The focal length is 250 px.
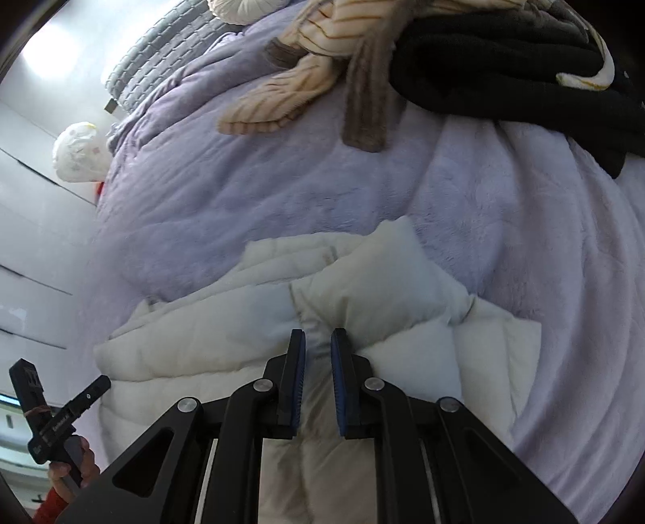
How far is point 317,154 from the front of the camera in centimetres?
24.6

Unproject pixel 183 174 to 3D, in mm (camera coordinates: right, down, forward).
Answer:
(-251, -185, 393)

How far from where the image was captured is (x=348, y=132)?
210mm

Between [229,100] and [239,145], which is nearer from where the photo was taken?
[239,145]

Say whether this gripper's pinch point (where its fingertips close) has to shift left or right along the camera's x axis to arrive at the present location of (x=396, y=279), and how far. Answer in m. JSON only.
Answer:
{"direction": "right", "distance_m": 0.036}

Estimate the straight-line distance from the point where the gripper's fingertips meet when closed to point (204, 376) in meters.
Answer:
0.083

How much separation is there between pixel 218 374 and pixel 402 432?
0.398ft

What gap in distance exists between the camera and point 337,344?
0.103 metres

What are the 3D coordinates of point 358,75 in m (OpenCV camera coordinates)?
(0.036, -0.165, 0.155)

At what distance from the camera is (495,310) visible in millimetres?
112

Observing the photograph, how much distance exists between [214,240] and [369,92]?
22.9cm

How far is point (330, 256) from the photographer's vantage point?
0.166 m

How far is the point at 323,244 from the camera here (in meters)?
0.177

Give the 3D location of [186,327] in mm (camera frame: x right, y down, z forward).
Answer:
(-90, 39, 153)

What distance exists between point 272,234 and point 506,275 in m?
0.205

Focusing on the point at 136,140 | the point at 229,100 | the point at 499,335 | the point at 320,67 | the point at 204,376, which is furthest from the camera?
the point at 136,140

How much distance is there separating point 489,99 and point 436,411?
224 millimetres

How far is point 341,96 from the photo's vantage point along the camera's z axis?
10.30 inches

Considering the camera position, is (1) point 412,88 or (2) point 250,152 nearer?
(1) point 412,88

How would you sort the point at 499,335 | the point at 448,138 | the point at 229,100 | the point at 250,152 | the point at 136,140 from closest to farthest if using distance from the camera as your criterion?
the point at 499,335, the point at 448,138, the point at 250,152, the point at 229,100, the point at 136,140

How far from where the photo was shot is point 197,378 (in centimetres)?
14.4

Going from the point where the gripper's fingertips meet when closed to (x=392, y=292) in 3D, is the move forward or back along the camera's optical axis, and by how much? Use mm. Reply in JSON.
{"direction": "back", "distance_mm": 21}

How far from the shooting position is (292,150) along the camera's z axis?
0.270 m

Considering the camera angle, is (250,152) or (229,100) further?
(229,100)

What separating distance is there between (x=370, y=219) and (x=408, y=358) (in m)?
0.125

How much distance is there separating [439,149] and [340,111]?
0.471ft

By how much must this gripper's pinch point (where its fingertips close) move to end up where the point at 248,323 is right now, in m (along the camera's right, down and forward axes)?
(-0.039, -0.008, 0.004)
